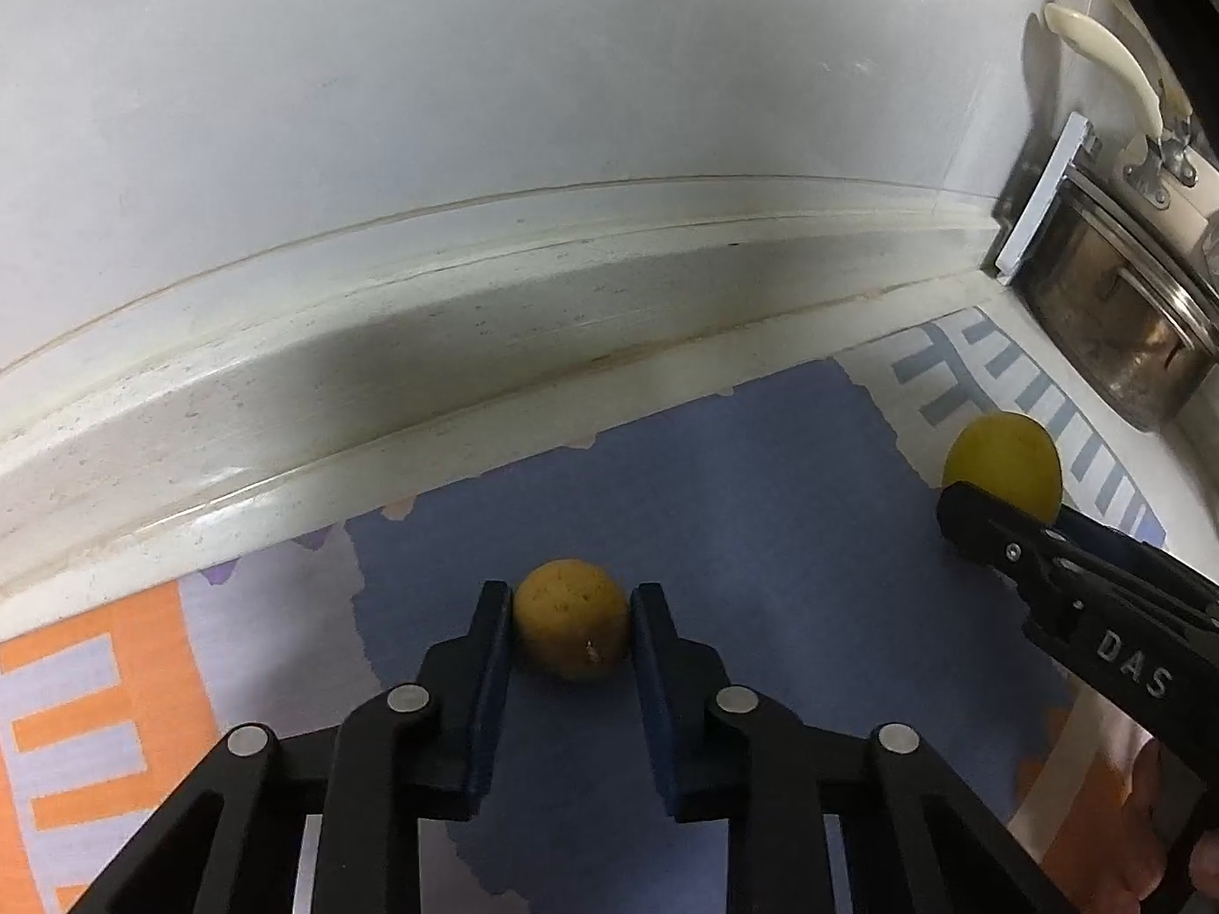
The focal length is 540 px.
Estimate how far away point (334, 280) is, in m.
0.122
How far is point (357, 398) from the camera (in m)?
0.141
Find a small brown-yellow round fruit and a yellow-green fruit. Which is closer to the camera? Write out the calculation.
Small brown-yellow round fruit: pixel (569, 608), depth: about 10.9 cm
Yellow-green fruit: pixel (1005, 453), depth: about 13.2 cm
Compare the depths: 10.9 < 13.2
Closer: small brown-yellow round fruit
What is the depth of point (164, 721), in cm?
9.4
